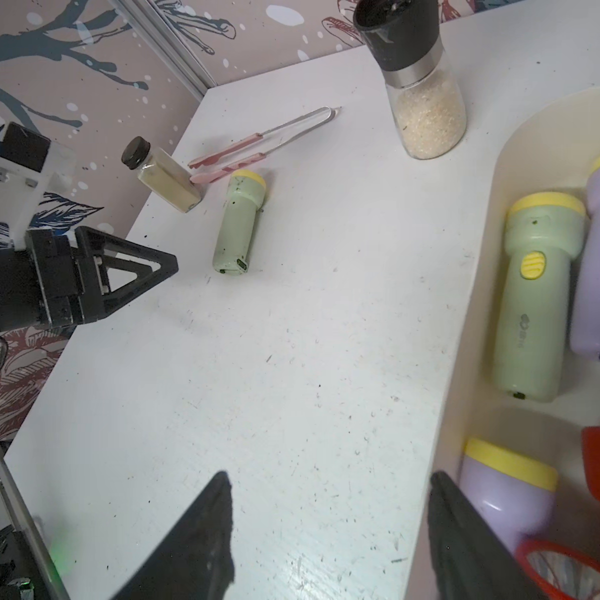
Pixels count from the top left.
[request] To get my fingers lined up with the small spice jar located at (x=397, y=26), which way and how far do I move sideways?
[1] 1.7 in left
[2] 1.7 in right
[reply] [2] 1.7 in right
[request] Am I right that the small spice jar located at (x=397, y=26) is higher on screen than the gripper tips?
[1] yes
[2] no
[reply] [1] yes
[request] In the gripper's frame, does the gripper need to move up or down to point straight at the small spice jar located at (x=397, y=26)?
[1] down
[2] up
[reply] [2] up
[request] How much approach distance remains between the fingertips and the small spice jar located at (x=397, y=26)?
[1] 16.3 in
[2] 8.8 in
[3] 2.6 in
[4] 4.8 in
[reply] [2] 8.8 in
